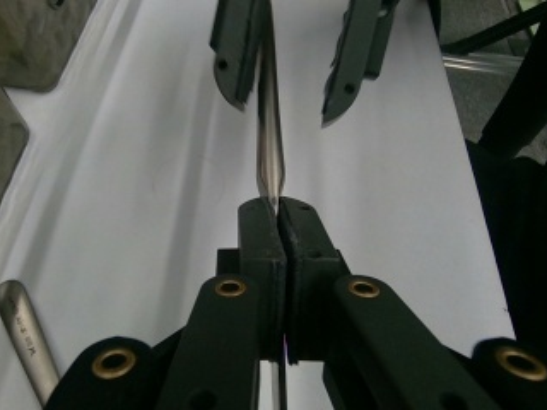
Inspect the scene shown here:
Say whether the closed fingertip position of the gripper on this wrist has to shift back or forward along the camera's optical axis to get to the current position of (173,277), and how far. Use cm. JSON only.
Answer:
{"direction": "forward", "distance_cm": 6.3}

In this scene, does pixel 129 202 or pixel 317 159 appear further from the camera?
pixel 317 159

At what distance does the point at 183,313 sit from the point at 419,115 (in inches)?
7.65

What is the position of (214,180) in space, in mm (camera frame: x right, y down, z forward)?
(-33, -14, 206)

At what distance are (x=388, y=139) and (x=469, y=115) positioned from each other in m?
1.081

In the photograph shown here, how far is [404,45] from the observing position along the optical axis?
0.284 meters

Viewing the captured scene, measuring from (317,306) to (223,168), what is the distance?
0.475ft

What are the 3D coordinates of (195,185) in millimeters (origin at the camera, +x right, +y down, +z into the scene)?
(-43, -11, 203)

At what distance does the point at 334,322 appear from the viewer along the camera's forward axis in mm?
71

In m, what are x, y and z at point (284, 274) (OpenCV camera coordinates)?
(0.002, 0.014, 0.077)

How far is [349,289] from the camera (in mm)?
71

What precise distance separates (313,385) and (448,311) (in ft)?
0.257

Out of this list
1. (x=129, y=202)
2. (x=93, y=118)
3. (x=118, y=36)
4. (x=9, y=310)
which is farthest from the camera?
(x=118, y=36)

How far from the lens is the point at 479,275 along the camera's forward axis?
204 millimetres

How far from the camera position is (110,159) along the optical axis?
0.663ft

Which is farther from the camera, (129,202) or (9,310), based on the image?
(129,202)

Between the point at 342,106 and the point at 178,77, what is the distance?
15.7 centimetres

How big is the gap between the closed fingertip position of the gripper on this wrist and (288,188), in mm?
99

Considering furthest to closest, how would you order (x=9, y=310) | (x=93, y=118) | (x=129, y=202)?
(x=93, y=118), (x=129, y=202), (x=9, y=310)

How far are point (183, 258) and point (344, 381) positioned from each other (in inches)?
5.05

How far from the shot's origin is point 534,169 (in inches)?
12.96

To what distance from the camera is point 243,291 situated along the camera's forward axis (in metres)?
0.068

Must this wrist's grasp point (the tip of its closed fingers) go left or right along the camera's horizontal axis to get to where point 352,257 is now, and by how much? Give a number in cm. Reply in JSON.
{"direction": "right", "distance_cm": 4.1}

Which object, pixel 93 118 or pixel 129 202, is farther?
pixel 93 118

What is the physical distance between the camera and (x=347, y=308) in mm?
65

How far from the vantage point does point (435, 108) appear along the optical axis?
10.13 inches

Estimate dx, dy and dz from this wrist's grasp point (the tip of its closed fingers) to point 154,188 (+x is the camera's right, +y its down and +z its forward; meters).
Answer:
(-0.064, -0.016, 0.084)
